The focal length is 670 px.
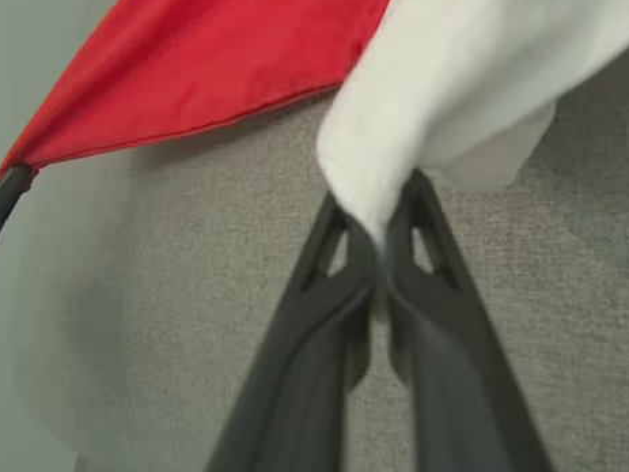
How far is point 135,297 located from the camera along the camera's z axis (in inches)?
16.86

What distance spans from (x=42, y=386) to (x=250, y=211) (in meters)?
0.338

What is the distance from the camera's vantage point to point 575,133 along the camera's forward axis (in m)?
0.172

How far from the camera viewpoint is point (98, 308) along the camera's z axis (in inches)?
18.91

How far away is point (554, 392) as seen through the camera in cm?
17.9

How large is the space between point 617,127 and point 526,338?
6.2 cm

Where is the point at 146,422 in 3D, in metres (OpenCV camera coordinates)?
(-0.092, 0.102, 0.396)

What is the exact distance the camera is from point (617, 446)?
16.6cm

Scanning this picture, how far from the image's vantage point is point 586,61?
0.373ft

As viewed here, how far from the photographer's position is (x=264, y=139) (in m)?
0.313

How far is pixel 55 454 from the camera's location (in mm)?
991

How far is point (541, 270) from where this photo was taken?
18.1 cm

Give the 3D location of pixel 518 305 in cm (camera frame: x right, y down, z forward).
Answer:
(5.7, 1.9, 18.8)

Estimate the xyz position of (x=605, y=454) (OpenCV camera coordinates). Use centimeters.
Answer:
(7.2, 5.3, 16.9)

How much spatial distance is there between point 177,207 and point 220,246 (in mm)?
61

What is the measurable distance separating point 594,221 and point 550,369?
0.041m

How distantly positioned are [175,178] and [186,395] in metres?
0.120
